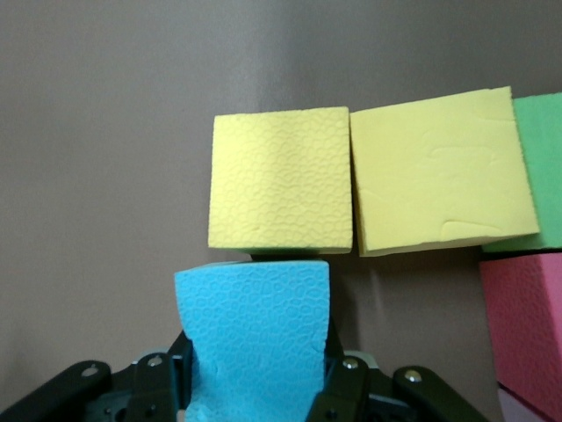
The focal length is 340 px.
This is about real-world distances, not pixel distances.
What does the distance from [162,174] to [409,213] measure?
0.518 ft

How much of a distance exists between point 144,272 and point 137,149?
82 millimetres

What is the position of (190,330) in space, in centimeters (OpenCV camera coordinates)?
(-3.6, 4.4, 13.1)

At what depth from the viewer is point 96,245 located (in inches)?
8.71

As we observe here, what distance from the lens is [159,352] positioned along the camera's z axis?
12.2 cm

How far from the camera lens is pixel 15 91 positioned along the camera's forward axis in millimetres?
256

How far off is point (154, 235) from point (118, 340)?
0.222 ft

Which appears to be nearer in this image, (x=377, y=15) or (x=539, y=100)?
(x=539, y=100)

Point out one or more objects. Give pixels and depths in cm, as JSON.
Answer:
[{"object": "blue block", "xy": [254, 324], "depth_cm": 12.7}, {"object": "red block", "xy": [528, 324], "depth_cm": 13.5}]

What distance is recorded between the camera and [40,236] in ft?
0.755

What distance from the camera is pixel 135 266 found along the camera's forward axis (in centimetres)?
21.4

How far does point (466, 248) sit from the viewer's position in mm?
181

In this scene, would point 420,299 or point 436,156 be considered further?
point 420,299

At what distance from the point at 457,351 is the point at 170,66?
0.249 meters

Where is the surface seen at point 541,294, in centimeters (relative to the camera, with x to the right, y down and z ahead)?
(9.4, 2.9, 12.4)

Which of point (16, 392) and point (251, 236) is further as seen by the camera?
point (16, 392)

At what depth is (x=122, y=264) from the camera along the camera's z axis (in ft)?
0.707

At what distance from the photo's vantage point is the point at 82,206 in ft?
0.748
